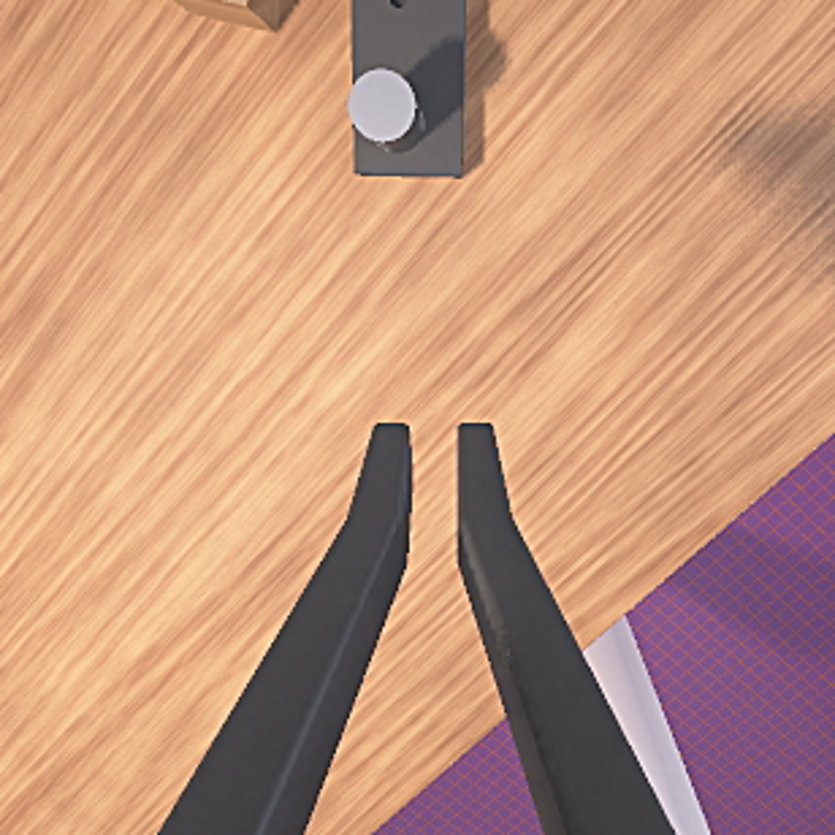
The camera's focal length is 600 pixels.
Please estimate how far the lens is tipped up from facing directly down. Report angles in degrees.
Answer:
Approximately 20°.
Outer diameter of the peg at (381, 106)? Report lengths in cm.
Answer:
Approximately 2.1 cm.
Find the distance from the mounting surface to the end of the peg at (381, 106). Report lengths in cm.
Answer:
Approximately 4.2 cm.
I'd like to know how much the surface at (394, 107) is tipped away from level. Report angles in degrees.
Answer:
Approximately 0°.
